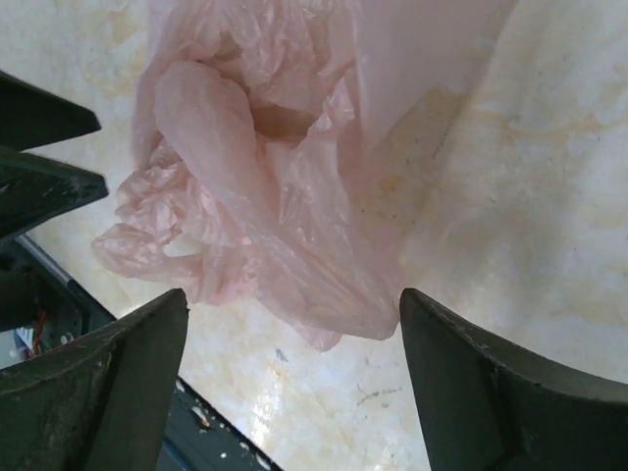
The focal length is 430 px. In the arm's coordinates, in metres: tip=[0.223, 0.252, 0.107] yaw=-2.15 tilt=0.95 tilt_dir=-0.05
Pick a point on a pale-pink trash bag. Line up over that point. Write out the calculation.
Pale-pink trash bag: at (282, 80)
Going straight down, the gripper lands at: (335, 284)
Gap right in the image ≈ -0.053 m
Gap up in the image ≈ 0.096 m
Image right, in the arm's axes = (cos(yaw), sin(yaw)) = (cos(-2.15), sin(-2.15)) = (-0.547, -0.837)
Image up, in the arm's axes = (-sin(yaw), cos(yaw)) = (0.837, -0.547)
Move = gap right × image right + gap up × image up = -0.053 × (-0.547, -0.837) + 0.096 × (0.837, -0.547) = (0.109, -0.008) m
Target = tip + move = (0.223, 0.252) + (0.109, -0.008) = (0.332, 0.244) m
Distance to move = √(0.109² + (-0.008)²) = 0.109 m
Lined up to begin with (within 0.02 m)? 0.109 ≥ 0.02, so no
